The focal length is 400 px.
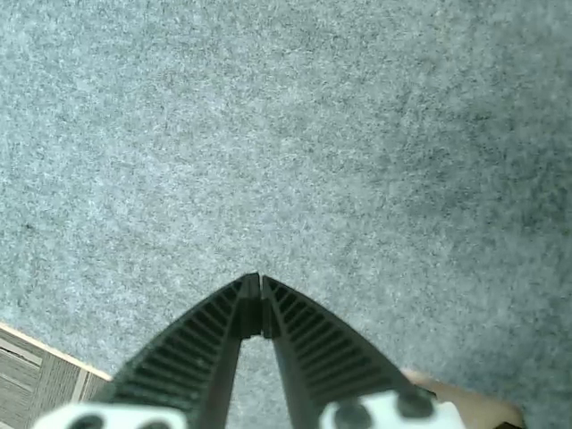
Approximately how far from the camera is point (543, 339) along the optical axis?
0.230 metres

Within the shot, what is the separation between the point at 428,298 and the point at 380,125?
10.6cm

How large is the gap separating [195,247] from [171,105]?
9.3 centimetres

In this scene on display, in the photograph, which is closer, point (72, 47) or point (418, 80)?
point (418, 80)

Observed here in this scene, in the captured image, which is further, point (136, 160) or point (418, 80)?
point (136, 160)

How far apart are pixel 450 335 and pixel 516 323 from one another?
0.037 m

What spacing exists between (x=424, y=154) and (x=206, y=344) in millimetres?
184

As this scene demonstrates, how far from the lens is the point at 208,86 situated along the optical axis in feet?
0.842

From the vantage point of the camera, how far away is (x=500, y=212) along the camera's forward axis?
0.752ft

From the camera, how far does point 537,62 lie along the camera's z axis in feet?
0.722

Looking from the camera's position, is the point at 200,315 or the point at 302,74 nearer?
the point at 200,315

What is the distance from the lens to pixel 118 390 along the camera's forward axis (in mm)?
80

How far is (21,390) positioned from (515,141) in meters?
1.478

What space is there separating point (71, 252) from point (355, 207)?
0.198 meters

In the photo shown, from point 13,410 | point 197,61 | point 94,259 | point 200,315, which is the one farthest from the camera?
point 13,410

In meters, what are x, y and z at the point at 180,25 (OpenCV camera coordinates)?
(-0.066, -0.120, 0.257)

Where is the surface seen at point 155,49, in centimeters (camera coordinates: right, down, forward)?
(-8.3, -10.7, 26.2)

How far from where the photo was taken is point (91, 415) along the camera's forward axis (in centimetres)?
7.2

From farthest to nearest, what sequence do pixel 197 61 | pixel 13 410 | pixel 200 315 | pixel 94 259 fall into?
pixel 13 410
pixel 94 259
pixel 197 61
pixel 200 315

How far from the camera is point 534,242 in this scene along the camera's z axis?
0.227m

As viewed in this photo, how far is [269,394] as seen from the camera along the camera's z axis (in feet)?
0.864

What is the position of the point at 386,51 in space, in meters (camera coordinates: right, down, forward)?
(0.059, -0.095, 0.234)

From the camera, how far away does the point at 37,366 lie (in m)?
1.204
